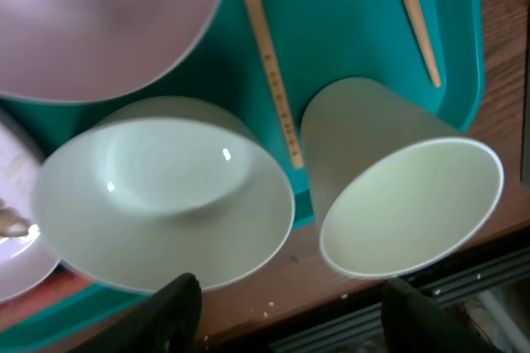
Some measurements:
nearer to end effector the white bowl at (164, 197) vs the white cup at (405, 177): the white cup
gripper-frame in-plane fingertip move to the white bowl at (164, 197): left by 7.8 cm / down by 2.5 cm
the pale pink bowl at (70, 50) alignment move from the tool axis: left by 8.3 cm / up by 6.3 cm
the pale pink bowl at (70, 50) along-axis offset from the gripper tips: 5.6 cm
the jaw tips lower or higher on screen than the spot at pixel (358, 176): lower
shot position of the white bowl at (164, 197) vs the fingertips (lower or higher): higher
